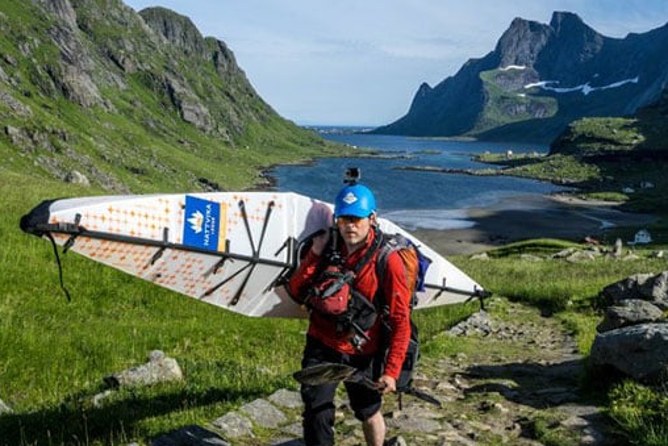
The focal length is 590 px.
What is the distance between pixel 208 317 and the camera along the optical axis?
1702 cm

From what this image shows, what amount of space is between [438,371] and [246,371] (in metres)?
4.10

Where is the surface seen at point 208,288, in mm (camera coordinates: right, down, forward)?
(-2237, 1150, 10443)

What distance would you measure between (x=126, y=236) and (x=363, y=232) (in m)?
3.84

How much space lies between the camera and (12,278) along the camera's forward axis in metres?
15.8

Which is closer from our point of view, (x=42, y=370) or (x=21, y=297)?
(x=42, y=370)

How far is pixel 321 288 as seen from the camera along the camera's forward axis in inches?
275

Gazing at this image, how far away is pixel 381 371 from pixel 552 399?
207 inches

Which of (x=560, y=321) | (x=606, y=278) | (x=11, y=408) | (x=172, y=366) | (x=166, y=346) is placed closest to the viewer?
(x=11, y=408)

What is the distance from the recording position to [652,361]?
420 inches

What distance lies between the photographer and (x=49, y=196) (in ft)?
86.2

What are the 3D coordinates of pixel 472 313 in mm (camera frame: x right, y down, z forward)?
(4383, 2873, 19707)

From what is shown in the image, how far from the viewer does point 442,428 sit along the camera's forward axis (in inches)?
372

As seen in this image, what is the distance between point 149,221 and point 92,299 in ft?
28.2

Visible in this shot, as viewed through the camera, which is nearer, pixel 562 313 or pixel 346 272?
pixel 346 272

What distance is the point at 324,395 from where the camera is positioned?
684 centimetres

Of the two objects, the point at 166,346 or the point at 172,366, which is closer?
the point at 172,366

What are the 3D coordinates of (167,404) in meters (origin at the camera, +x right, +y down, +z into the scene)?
(-2.64, 2.85, 9.41)

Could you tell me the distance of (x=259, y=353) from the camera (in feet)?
48.3

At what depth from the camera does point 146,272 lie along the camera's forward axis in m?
9.53

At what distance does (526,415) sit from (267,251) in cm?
507

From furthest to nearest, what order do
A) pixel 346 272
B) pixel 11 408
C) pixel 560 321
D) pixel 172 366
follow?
1. pixel 560 321
2. pixel 172 366
3. pixel 11 408
4. pixel 346 272

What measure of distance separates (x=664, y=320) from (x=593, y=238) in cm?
7023
